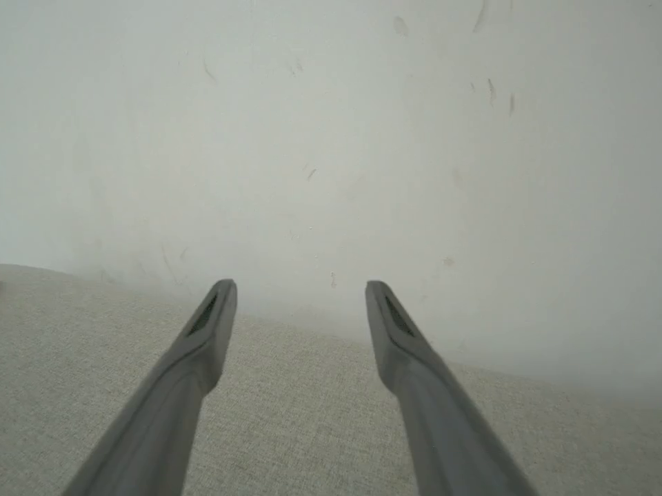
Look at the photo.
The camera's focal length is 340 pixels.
**Depth-wise, point column 374, row 42 or point column 5, row 390: which comes first?**
point column 5, row 390

**Depth-wise, point column 338, row 255 or point column 245, row 82: which comes first?**
point column 245, row 82

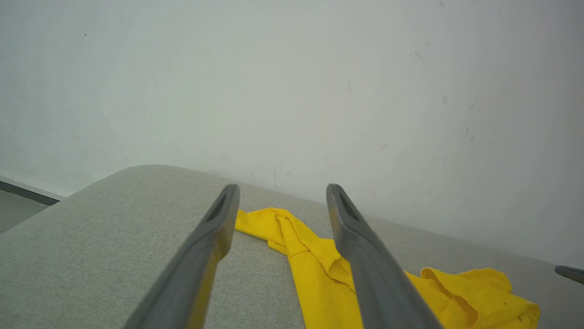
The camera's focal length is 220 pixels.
**Depth-wise, point column 240, row 43 or point column 393, row 217: which comes first?**
point column 240, row 43

**Depth-wise, point column 44, row 39 or point column 146, row 183: which comes first?**
point column 146, row 183

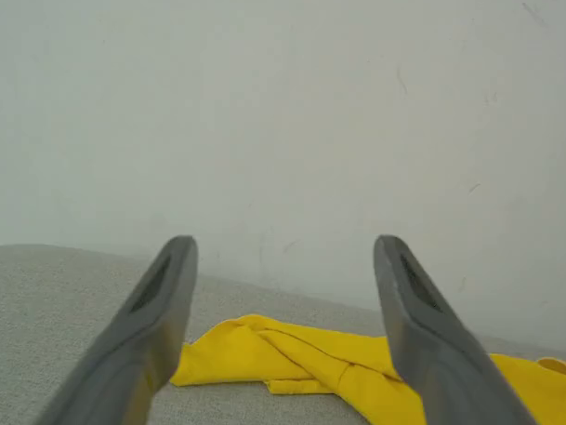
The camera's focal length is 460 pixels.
**Depth-wise, point column 361, row 73 or point column 389, row 249: which comes first?**
point column 389, row 249

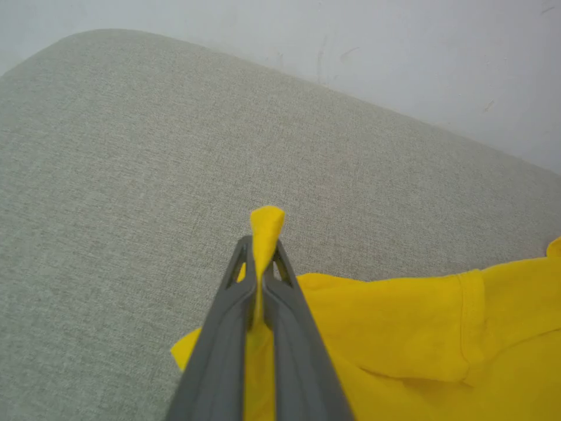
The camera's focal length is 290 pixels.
**Depth-wise, point column 476, row 242 or point column 103, row 65: which comes first?**
point column 476, row 242

